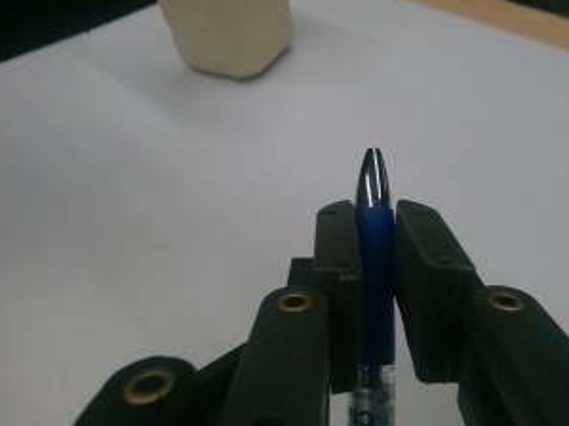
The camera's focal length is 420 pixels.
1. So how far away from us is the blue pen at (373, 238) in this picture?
94 mm
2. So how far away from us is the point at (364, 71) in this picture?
334 mm
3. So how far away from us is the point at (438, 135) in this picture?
271 mm
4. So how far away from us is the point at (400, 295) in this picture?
86 mm
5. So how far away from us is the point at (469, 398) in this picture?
69 mm
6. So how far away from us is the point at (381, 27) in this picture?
381 mm
